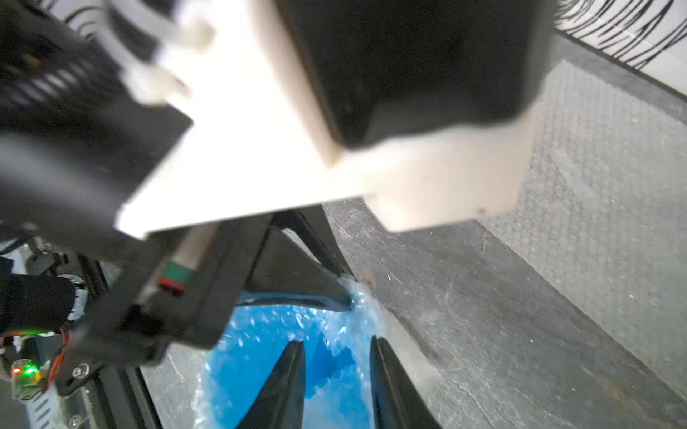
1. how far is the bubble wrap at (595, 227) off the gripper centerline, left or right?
I need to move sideways to line up with the bubble wrap at (595, 227), and the move is 286 millimeters to the right.
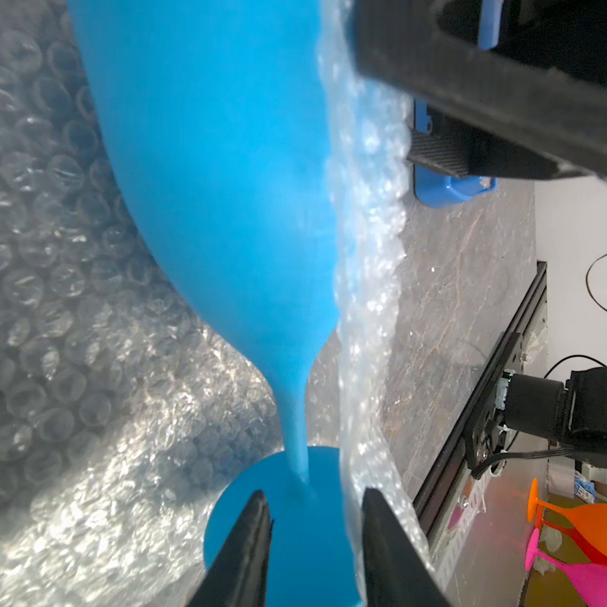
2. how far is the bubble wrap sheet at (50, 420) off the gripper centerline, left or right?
I need to move sideways to line up with the bubble wrap sheet at (50, 420), and the move is 79 millimeters to the left.
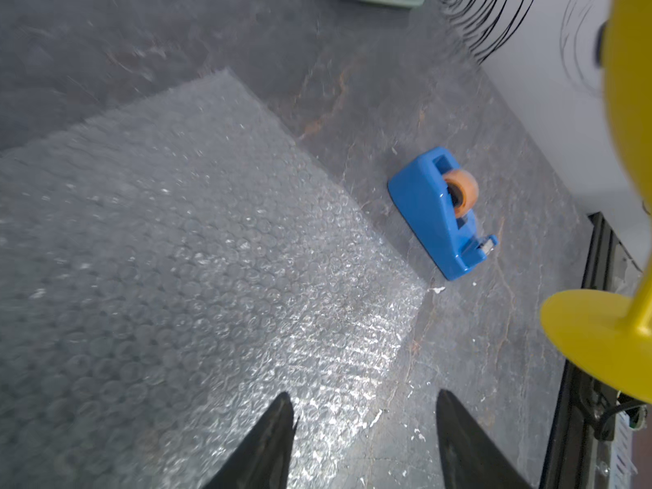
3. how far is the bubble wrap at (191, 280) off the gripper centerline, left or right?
I need to move sideways to line up with the bubble wrap at (191, 280), and the move is 106 millimeters to the left.
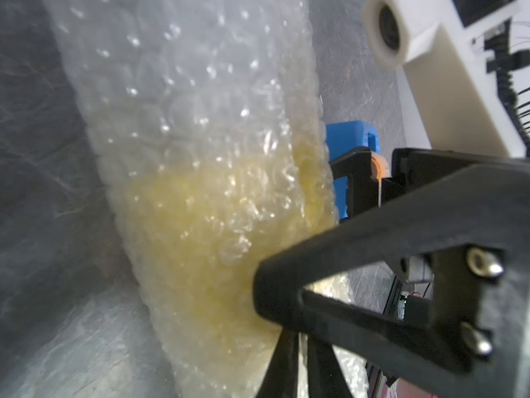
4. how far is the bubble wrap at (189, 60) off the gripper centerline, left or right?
I need to move sideways to line up with the bubble wrap at (189, 60), and the move is 27 millimeters to the left.
